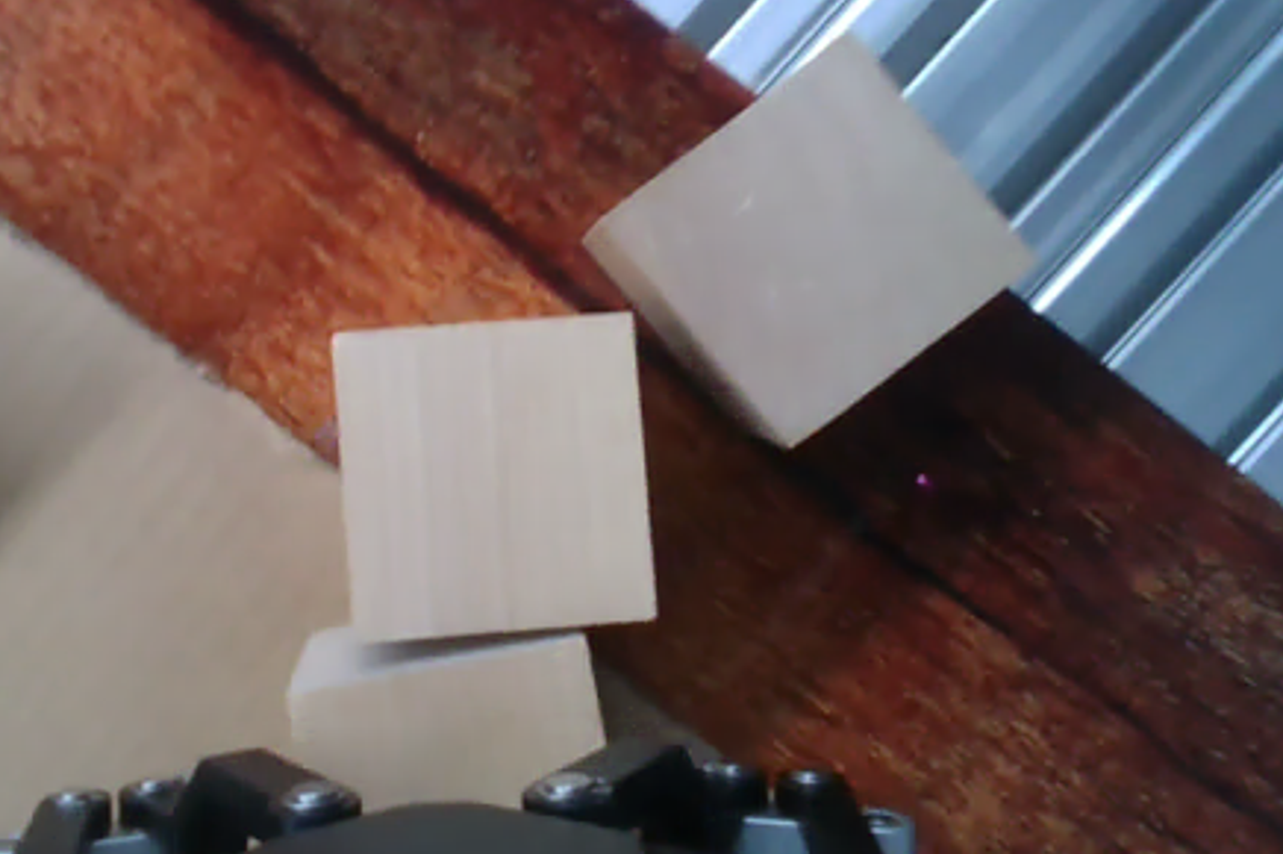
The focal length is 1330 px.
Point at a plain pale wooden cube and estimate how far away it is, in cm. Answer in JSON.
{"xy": [813, 245], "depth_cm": 25.5}
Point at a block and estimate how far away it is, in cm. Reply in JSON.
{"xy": [492, 452], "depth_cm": 25.6}
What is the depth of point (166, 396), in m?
0.313
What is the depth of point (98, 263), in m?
0.318
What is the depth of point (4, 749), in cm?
31.5
